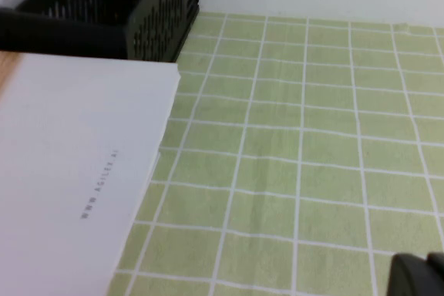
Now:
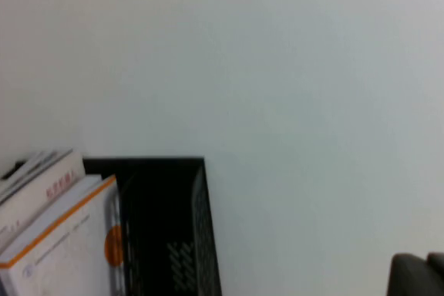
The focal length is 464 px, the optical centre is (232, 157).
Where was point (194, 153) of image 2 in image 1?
out of view
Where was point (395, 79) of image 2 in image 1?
out of view
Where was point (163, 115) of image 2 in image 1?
out of view
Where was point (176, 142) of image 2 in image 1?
out of view
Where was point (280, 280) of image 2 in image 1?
out of view
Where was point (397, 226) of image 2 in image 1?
out of view
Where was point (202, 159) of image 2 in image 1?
out of view
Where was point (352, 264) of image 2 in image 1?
out of view
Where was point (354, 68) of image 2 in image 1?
out of view
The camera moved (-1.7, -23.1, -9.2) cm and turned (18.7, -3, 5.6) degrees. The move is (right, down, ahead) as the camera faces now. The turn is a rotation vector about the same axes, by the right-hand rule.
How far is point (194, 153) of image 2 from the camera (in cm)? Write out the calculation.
Match in image 1: out of view, so can't triangulate
Depth ≈ 57.7 cm
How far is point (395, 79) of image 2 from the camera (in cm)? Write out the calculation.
Match in image 1: out of view, so can't triangulate
Depth ≈ 50.4 cm
